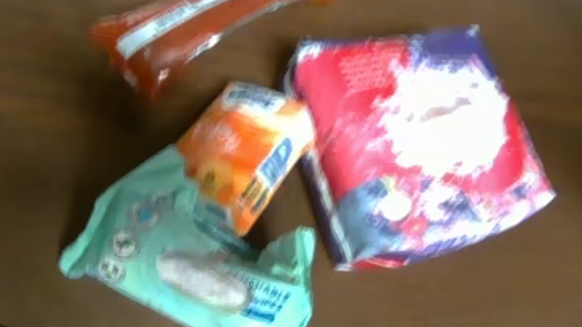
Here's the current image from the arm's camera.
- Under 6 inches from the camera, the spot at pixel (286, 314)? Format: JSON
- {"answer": false}
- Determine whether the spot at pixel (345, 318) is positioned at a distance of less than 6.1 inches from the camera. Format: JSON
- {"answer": false}
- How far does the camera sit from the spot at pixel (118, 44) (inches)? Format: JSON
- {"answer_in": 10.7}
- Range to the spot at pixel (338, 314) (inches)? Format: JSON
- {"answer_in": 11.5}
